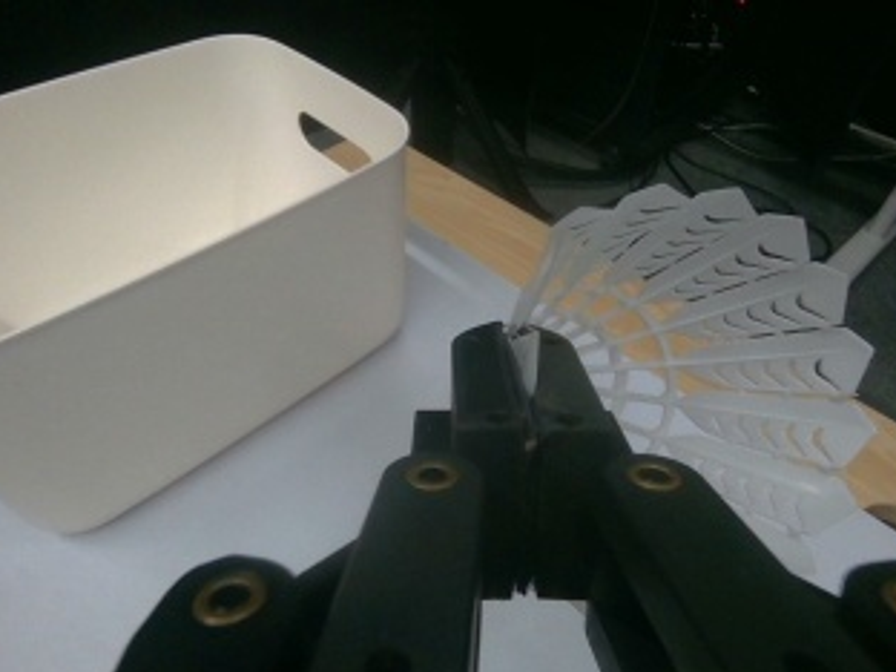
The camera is 0.311 m above the work surface.
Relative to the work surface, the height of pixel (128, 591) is 0.000 m.
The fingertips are 0.222 m off the work surface.
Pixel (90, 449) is 0.069 m above the work surface.
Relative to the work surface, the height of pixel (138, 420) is 0.070 m.
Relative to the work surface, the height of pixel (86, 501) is 0.034 m.
